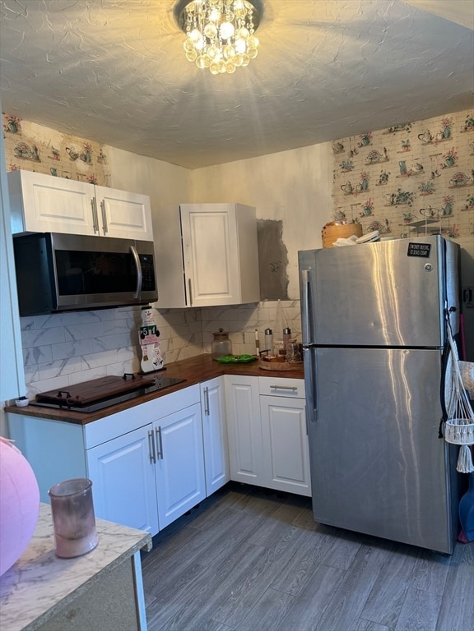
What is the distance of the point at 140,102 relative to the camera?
7.37ft

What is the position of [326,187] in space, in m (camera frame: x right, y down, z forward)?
(0.65, -0.93, 3.13)

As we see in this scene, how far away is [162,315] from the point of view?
330 cm

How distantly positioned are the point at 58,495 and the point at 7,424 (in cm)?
157

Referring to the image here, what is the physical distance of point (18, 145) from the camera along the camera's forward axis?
2.37m

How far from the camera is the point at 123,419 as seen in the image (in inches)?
86.3

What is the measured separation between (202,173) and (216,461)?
7.57 feet

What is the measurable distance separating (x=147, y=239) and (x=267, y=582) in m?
2.03

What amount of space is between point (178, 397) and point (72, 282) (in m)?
0.90

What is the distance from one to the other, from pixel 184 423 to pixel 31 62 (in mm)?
1977

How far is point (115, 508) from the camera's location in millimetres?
2143

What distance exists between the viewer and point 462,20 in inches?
65.9

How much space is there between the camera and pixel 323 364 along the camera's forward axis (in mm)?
2381

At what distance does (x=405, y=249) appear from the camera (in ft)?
6.84

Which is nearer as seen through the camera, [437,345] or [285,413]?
[437,345]

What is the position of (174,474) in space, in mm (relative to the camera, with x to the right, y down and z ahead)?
(-364, 933, 2516)

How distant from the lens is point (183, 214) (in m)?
3.03

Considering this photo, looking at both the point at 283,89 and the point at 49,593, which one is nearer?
the point at 49,593

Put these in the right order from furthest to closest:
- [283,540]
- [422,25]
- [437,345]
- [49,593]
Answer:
[283,540]
[437,345]
[422,25]
[49,593]

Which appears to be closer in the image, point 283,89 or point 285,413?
point 283,89

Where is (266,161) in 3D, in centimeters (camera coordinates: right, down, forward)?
(23, -120, 333)

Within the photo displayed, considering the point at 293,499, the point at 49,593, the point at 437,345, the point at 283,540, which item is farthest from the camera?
the point at 293,499

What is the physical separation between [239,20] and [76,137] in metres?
1.50
